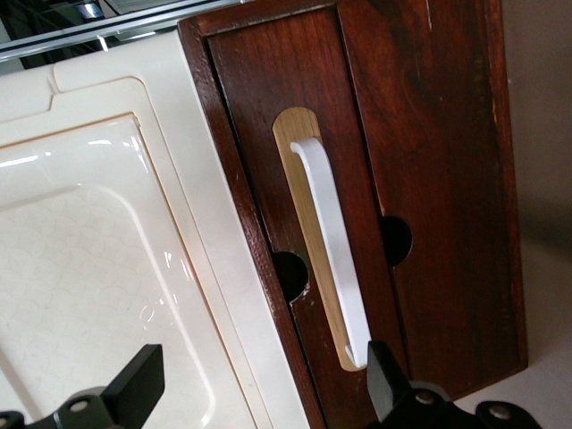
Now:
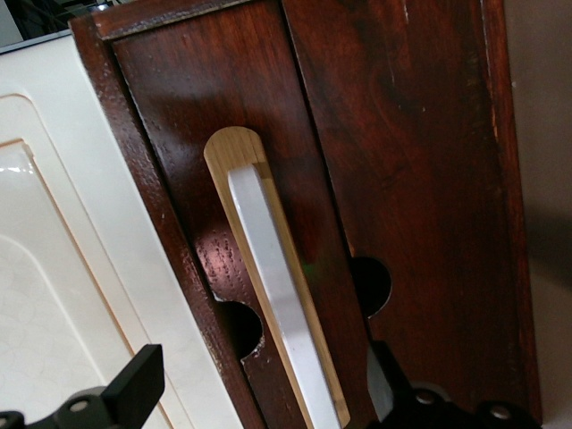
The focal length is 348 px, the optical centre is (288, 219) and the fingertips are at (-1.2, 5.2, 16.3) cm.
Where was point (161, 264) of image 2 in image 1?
[232, 217]
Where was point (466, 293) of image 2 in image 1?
[470, 249]
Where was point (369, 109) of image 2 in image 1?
[400, 97]
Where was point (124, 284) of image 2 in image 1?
[201, 234]
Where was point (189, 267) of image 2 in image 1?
[254, 221]
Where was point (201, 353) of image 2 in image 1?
[258, 295]
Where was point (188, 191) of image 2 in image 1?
[257, 158]
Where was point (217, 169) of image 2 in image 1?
[282, 140]
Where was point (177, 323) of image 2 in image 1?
[240, 269]
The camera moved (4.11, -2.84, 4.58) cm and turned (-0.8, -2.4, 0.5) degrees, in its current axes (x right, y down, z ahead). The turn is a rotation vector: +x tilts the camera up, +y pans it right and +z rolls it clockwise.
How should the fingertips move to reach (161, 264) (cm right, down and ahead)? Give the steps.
Same point in image 1: (232, 217)
Lens distortion: small
Without the rotation = (232, 217) rotated by (0.8, 2.4, -0.5) degrees = (247, 213)
Disparity in x = 247 - 161 = 86 px
Pixels from centre = 247 - 288 = -41 px
Depth = (focal length * move right - pixels from centre * move ahead) / disparity = (348 * 4.11 - (-41) * 4.58) / 86 = (1430.28 - (-187.78)) / 86 = 1618.06 / 86 = 18.8 cm
Right of the camera = (x - centre x) * depth / focal length = (161 - 288) * 18.8 / 348 = -6.9 cm
Down from the camera = (y - centre y) * depth / focal length = (264 - 219) * 18.8 / 348 = 2.4 cm
From the fingertips = (right, down, depth) - fingertips = (-6.9, 2.4, 18.8) - (-1.2, 5.2, 16.3) = (-5.7, -2.8, 2.5) cm
Between the fingers? no
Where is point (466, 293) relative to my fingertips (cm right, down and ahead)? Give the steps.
Same point in image 1: (470, 249)
Lens distortion: small
Without the rotation = (470, 249) rotated by (0.8, 2.4, -0.5) degrees = (489, 243)
Disparity in y = 243 - 293 = -50 px
Pixels from centre = 243 - 219 = 24 px
Depth = (focal length * move down - pixels from centre * move ahead) / disparity = (348 * (-2.84) - 24 * 4.58) / (-50) = (-988.32 - 109.92) / (-50) = -1098.24 / (-50) = 22.0 cm
Right of the camera = (x - centre x) * depth / focal length = (466 - 288) * 22.0 / 348 = 11.3 cm
Down from the camera = (y - centre y) * depth / focal length = (293 - 219) * 22.0 / 348 = 4.7 cm
From the fingertips = (right, down, depth) - fingertips = (11.3, 4.7, 22.0) - (-1.2, 5.2, 16.3) = (12.5, -0.5, 5.7) cm
Between the fingers? no
